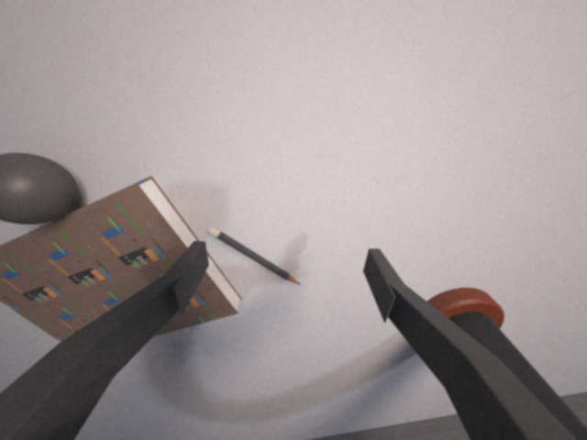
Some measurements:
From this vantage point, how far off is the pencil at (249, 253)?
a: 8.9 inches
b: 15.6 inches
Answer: a: 8.9 inches
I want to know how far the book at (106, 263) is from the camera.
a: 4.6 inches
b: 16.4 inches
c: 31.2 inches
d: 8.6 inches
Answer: d: 8.6 inches
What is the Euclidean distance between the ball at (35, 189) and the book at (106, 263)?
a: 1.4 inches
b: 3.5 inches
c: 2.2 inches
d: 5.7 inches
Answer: b: 3.5 inches
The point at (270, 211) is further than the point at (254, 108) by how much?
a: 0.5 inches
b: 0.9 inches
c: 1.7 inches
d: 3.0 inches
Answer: c: 1.7 inches
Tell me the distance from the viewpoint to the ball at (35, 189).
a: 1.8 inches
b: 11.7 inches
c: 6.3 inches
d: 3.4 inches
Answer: c: 6.3 inches
